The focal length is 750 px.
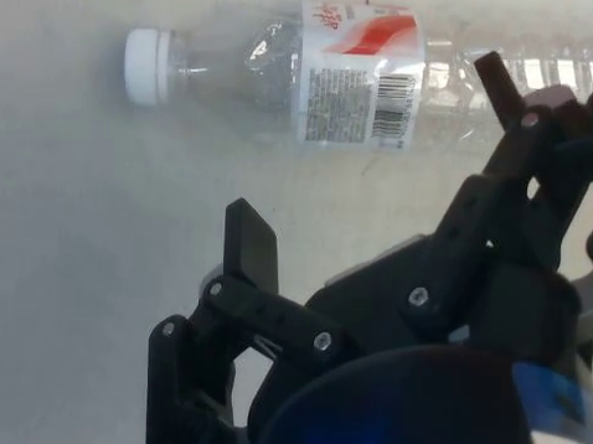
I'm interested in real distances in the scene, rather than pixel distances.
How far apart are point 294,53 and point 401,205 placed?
13.4 cm

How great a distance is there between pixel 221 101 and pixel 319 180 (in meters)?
0.090

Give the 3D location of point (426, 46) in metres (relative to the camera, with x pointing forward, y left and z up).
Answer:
(0.304, -0.051, 0.069)

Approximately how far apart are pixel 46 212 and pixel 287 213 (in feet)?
0.422

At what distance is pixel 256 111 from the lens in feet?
1.064

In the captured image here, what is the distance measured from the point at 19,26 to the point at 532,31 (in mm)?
238

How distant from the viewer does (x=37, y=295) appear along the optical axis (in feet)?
1.409

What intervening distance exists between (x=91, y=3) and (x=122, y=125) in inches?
2.38

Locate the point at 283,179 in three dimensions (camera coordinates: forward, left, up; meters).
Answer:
(0.397, 0.007, 0.023)

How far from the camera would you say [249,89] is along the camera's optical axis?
1.037 feet

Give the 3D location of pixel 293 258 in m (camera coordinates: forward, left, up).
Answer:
(0.425, 0.002, -0.021)

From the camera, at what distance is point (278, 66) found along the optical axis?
307 mm

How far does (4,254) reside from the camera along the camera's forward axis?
1.356ft

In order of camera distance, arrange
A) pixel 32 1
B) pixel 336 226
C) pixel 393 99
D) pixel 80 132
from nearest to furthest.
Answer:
pixel 393 99, pixel 32 1, pixel 80 132, pixel 336 226

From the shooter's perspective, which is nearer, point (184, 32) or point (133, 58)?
point (133, 58)

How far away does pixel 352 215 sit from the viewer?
16.21 inches

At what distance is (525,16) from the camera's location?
1.176 feet

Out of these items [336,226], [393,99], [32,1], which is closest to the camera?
[393,99]

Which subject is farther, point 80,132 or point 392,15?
point 80,132

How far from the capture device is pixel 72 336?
447mm

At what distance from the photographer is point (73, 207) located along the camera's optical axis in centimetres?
40.0

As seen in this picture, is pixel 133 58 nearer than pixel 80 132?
Yes

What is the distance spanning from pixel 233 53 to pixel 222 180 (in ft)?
0.317
